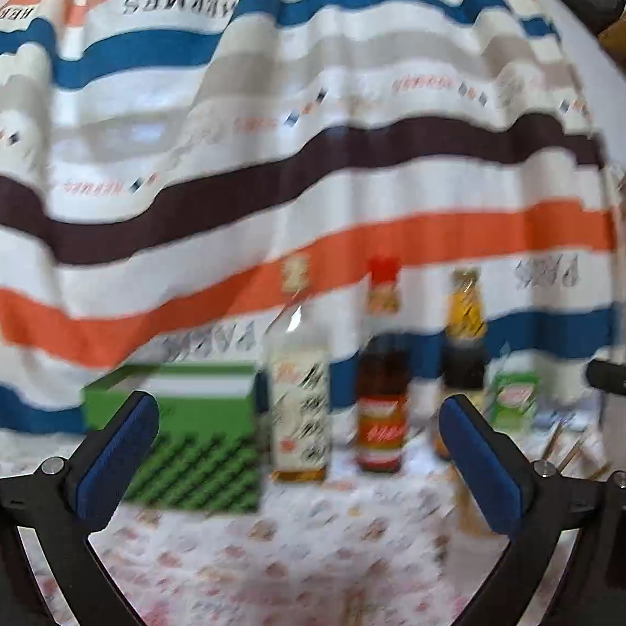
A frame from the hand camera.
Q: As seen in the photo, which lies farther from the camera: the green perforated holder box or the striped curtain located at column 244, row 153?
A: the striped curtain
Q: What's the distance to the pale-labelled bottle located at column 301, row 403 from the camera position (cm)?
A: ~34.0 cm
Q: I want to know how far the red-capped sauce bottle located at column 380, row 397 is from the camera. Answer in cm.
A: ~35.1 cm
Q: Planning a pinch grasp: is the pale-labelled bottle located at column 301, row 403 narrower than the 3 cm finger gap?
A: no
